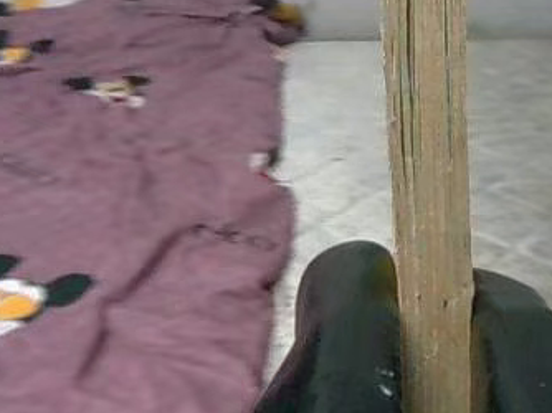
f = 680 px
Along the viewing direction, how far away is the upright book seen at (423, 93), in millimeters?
78 millimeters
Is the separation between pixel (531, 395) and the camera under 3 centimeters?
no
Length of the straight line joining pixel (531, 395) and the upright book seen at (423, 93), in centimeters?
4 centimeters
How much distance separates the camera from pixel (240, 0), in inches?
50 inches
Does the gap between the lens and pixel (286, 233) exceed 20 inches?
yes
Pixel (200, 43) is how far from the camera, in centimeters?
120 centimeters
